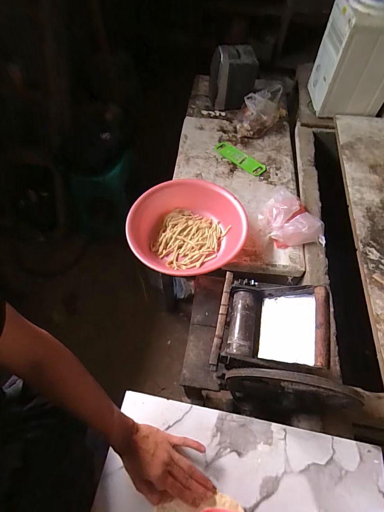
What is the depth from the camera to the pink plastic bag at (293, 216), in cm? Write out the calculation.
Edge pixels: (258, 223), (323, 223)
Actual span across the view ≈ 24.9 cm
Span in pixels = 323 - 258 = 65 px
Focal length ≈ 280 px
Distance from the camera = focal length · actual span / span in pixels = 280 · 24.9 / 65 = 107.3 cm
